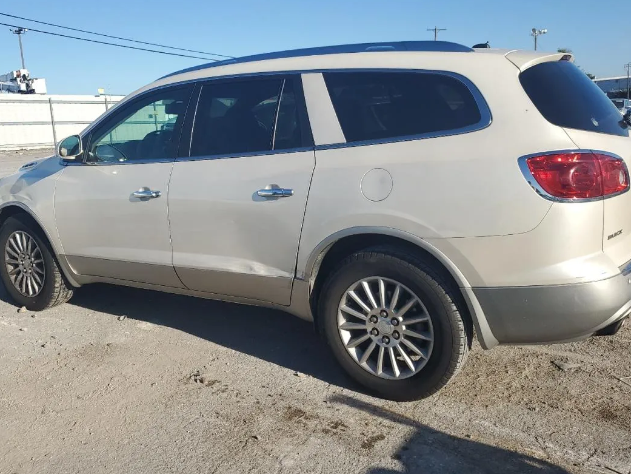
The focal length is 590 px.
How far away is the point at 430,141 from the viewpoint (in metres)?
3.14

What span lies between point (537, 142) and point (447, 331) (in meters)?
1.08

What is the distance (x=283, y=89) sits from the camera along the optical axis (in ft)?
12.2

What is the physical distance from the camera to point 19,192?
4.89 m

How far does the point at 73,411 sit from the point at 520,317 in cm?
256

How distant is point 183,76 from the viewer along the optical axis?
4.22 meters

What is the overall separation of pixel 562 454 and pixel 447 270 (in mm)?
1025

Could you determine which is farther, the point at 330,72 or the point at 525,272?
the point at 330,72

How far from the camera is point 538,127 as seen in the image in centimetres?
294

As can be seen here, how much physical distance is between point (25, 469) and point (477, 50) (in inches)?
130

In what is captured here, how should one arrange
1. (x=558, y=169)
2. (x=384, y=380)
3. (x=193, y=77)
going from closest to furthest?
(x=558, y=169) < (x=384, y=380) < (x=193, y=77)

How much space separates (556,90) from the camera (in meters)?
3.17

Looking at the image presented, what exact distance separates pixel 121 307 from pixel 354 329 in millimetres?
2627

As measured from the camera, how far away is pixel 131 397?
3585 millimetres

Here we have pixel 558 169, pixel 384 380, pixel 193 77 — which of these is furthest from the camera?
pixel 193 77

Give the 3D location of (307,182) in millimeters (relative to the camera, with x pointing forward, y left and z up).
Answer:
(3465, 47, 319)

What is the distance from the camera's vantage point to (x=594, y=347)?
4.00 metres

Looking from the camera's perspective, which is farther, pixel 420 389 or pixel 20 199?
pixel 20 199

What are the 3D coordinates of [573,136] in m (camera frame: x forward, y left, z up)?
(2.93, -1.29, 0.50)

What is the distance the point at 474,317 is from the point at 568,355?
1.19 meters

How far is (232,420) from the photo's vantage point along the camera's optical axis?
10.8 feet

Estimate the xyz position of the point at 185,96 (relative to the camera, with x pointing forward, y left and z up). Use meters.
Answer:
(4.18, 0.94, 1.01)

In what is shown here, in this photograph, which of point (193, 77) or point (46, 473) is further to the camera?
point (193, 77)
